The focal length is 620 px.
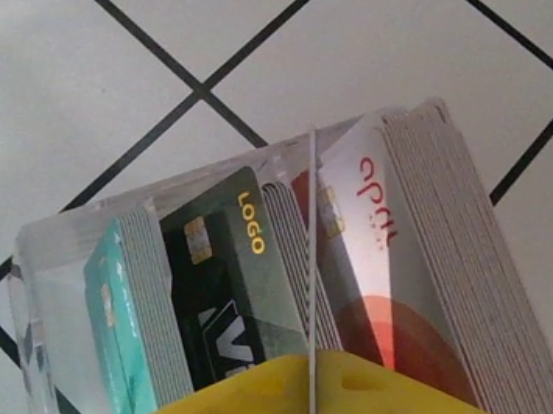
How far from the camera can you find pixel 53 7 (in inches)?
8.67

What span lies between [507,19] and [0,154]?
19.0 centimetres

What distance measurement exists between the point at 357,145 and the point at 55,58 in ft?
0.434

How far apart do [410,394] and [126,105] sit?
16.3 centimetres

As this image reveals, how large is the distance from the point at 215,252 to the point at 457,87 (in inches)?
4.78

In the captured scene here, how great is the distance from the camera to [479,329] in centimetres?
11.9

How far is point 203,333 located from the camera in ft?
0.474

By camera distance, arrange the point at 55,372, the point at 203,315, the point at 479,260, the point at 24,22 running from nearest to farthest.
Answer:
the point at 479,260 < the point at 203,315 < the point at 55,372 < the point at 24,22

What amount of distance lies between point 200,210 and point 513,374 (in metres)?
0.077

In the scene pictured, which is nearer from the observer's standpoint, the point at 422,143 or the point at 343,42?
the point at 422,143

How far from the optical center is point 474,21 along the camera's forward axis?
0.746 ft

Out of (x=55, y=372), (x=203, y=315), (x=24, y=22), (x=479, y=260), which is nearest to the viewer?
(x=479, y=260)

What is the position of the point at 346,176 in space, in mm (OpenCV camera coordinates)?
(16, -7, 136)

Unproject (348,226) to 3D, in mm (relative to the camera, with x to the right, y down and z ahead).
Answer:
(16, 4, 136)

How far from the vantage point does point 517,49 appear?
22.6cm

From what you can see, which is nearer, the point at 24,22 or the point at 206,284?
the point at 206,284

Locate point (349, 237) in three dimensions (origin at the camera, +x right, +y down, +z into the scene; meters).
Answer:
(0.016, 0.006, 0.136)

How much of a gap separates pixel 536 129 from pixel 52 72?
17.4cm

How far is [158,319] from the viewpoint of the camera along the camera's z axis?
0.142 metres

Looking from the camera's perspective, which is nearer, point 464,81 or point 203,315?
point 203,315

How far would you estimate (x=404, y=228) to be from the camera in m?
0.126

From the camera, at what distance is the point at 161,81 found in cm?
21.5

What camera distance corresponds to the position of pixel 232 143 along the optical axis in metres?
0.211
